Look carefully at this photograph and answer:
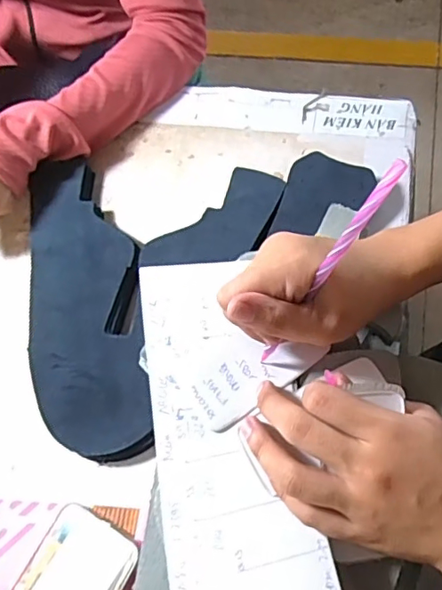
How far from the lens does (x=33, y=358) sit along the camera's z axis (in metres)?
0.551

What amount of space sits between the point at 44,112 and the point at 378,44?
59.94 inches

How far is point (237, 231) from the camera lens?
54.4 cm

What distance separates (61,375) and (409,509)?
34.8cm

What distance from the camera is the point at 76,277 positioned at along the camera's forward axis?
0.558 m

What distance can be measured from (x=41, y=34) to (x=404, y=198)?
22.11 inches

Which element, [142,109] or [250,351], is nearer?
[250,351]

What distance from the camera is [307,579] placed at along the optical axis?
309 millimetres

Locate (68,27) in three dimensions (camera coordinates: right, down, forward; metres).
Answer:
(-0.201, -0.370, 0.769)

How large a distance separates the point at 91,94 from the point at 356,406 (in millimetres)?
457

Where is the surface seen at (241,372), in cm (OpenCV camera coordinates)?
(1.7, 5.0, 36.7)

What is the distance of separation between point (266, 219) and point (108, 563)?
0.323 metres

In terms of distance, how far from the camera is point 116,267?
554 mm

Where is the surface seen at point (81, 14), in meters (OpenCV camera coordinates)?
(-0.178, -0.376, 0.742)

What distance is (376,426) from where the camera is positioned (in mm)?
301

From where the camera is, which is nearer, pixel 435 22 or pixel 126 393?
pixel 126 393

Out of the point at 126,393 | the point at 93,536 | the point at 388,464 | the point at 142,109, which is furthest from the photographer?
the point at 142,109

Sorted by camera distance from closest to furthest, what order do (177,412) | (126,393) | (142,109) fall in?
1. (177,412)
2. (126,393)
3. (142,109)

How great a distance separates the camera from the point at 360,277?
1.069ft

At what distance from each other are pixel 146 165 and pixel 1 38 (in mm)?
364

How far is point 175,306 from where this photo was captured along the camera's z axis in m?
0.382

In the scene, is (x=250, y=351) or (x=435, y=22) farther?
(x=435, y=22)

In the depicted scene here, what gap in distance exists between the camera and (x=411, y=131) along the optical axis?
0.568 metres
